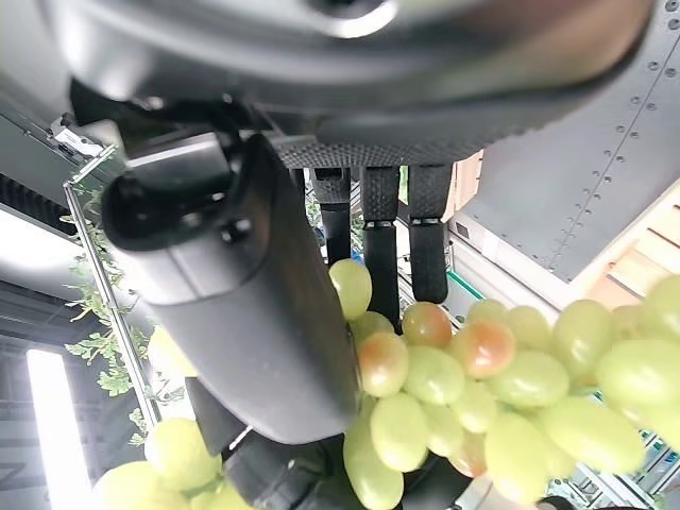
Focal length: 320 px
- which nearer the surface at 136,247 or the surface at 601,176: surface at 136,247
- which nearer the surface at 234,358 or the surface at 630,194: surface at 234,358
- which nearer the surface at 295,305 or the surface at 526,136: surface at 295,305
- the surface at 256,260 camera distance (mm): 63
